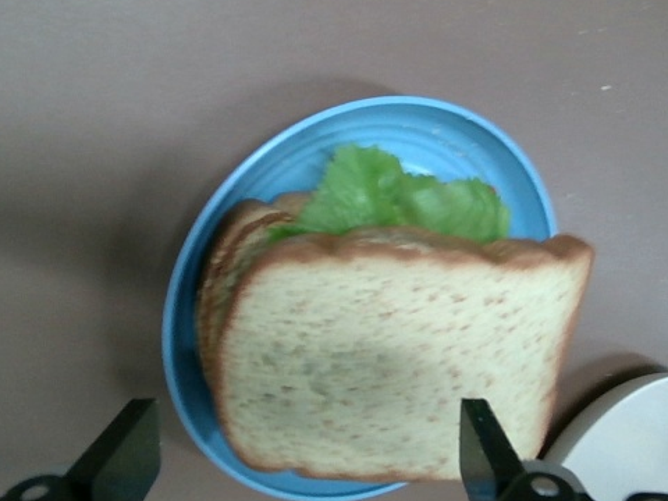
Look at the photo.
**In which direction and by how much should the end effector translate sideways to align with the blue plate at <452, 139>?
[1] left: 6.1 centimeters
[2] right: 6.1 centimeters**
2

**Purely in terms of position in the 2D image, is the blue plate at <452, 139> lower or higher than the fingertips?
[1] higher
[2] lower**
1

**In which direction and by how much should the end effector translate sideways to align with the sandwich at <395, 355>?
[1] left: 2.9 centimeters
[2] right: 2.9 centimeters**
2

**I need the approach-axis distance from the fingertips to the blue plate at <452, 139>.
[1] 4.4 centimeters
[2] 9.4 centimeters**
2

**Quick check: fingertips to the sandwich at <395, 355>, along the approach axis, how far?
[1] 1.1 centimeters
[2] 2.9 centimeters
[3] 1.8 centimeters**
2

